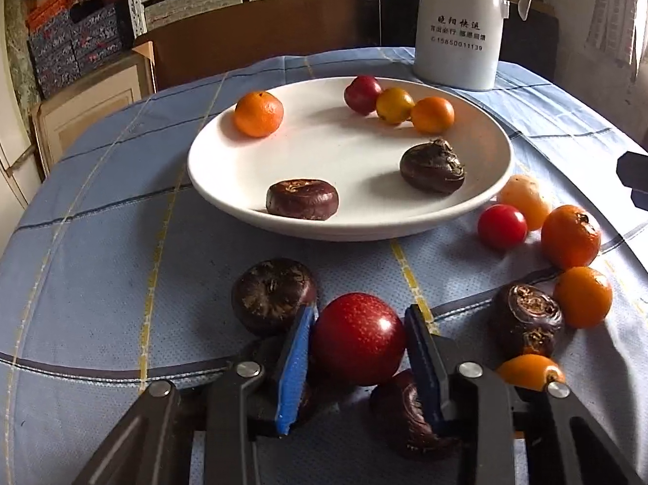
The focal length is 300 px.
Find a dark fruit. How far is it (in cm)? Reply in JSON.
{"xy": [269, 292], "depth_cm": 13.3}
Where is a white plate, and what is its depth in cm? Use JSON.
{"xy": [323, 140], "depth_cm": 25.7}
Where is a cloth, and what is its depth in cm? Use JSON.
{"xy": [109, 294], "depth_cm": 15.1}
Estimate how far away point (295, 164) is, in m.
0.23
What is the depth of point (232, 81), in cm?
43.2
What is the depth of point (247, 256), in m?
0.17
